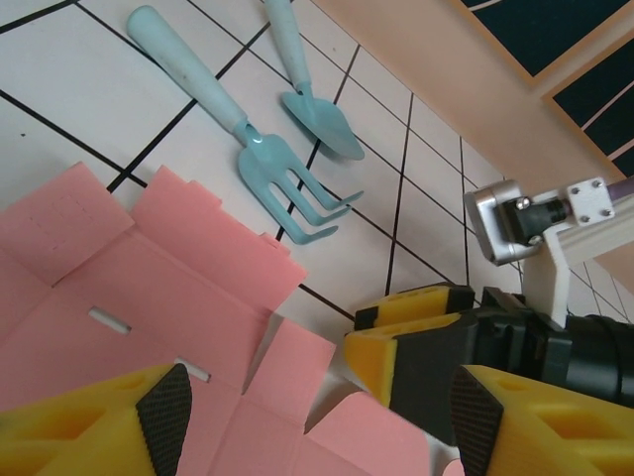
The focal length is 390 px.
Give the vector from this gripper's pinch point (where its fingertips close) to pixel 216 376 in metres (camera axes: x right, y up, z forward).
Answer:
(-0.051, -0.035, 0.104)

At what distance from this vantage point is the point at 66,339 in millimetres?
166

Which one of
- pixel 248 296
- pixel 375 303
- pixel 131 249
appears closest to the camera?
pixel 131 249

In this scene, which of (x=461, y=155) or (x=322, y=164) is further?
(x=461, y=155)

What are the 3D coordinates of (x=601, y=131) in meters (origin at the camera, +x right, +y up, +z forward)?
(0.421, 0.160, 0.570)

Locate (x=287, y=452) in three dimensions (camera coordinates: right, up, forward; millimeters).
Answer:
(-14, -109, 201)

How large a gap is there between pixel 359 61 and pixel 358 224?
0.27 metres

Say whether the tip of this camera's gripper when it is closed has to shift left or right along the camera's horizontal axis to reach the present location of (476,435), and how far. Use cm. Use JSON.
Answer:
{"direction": "right", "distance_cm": 3.2}

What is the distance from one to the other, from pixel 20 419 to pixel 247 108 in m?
0.29

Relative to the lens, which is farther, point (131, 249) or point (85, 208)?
point (131, 249)

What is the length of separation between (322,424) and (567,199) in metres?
0.17

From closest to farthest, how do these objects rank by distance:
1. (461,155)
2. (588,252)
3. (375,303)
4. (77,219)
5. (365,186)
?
1. (77,219)
2. (375,303)
3. (365,186)
4. (588,252)
5. (461,155)

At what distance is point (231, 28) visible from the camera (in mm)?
361

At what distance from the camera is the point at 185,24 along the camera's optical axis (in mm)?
324

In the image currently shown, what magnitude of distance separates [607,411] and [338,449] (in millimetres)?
178

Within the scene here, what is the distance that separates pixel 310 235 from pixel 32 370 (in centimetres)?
18.0

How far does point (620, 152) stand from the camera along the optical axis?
0.58 m

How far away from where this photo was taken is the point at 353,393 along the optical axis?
243 mm

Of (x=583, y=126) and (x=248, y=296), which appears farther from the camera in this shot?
(x=583, y=126)

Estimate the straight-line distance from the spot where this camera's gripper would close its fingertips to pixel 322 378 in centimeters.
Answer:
14.6

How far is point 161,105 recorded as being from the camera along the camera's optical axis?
26.4cm

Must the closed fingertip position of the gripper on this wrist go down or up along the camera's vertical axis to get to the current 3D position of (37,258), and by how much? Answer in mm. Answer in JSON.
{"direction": "up", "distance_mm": 26}

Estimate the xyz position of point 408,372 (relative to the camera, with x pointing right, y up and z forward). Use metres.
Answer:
(0.044, -0.062, 0.183)

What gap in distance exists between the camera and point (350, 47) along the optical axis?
0.50 metres

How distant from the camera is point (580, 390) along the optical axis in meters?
0.18

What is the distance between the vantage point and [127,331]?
18.2cm

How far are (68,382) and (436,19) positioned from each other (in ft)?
1.86
